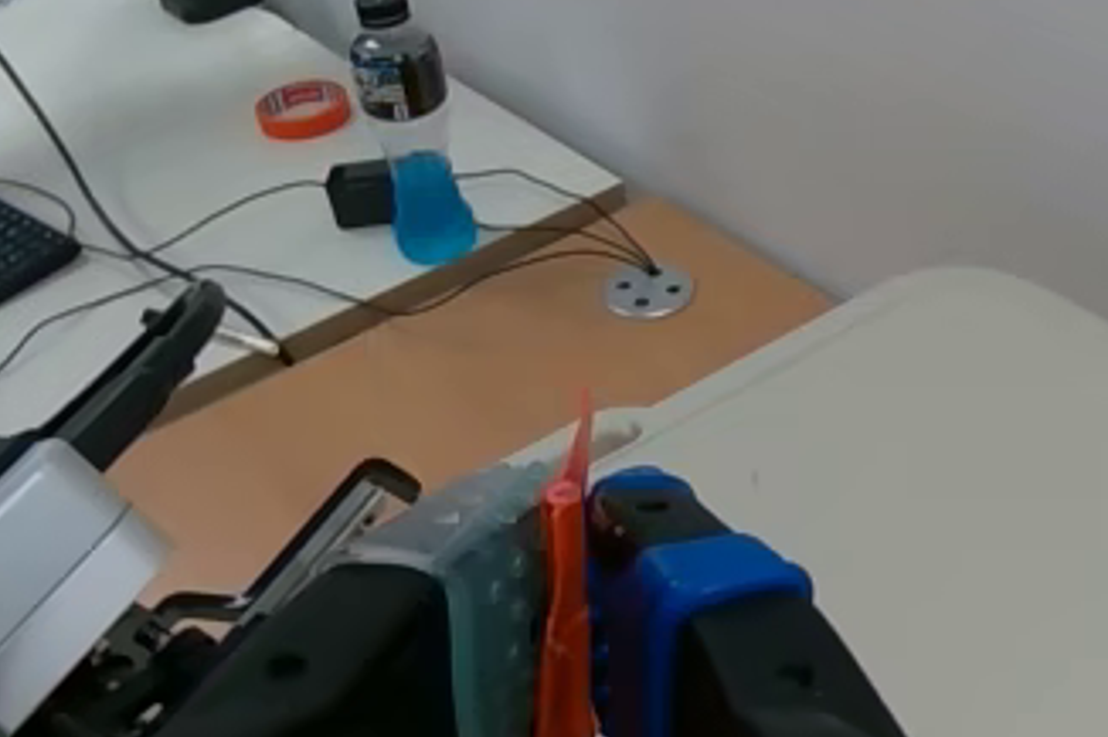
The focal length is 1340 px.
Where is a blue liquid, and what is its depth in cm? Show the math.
Location: (436, 225)
Endpoints: (430, 153), (436, 261)
Span in the image = √((436 - 430)² + (261 - 153)²) = 108 px
Real span ≈ 9.0 cm
Depth = focal length × real span / span in the image = 1340 × 9.0 / 108 = 111.7 cm
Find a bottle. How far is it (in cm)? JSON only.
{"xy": [399, 69], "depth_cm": 101.7}
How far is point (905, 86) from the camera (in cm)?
87.7
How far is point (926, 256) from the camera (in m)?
0.948
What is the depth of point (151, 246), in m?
1.186
